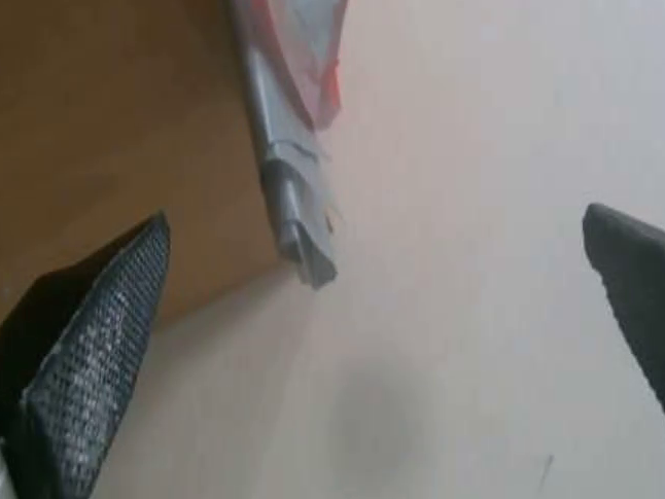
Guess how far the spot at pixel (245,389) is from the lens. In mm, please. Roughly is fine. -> 412
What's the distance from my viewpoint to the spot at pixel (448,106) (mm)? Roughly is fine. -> 405
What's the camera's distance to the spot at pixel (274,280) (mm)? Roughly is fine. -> 416
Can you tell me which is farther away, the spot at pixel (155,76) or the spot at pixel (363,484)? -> spot at pixel (363,484)
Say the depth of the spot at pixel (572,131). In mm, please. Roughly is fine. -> 387
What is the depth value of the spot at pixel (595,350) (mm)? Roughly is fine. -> 371
